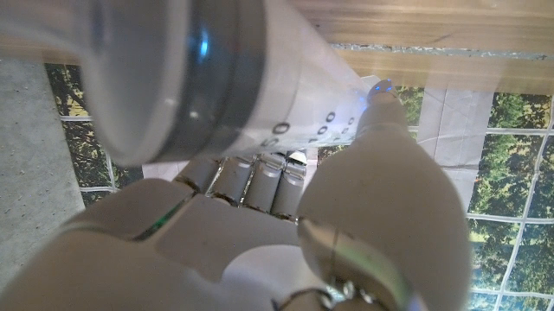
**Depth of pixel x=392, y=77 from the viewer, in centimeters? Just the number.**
33.7

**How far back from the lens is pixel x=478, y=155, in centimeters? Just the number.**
45.5

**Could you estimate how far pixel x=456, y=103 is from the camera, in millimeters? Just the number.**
438

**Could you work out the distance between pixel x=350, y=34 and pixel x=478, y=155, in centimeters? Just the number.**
50.6

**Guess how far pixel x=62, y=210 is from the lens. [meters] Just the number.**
0.565

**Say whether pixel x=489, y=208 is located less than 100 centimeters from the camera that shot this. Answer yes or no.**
Yes

